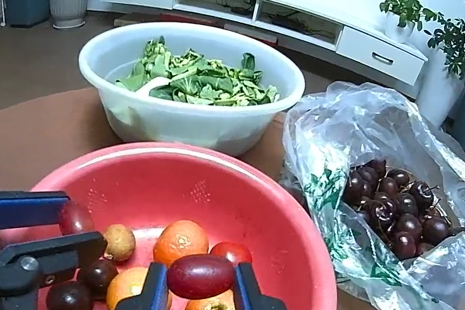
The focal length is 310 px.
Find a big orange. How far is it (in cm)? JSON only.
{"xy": [182, 238], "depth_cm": 19.9}
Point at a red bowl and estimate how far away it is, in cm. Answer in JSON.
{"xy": [145, 187], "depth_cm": 23.2}
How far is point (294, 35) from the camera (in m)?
1.61
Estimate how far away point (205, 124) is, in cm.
25.4
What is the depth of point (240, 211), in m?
0.23
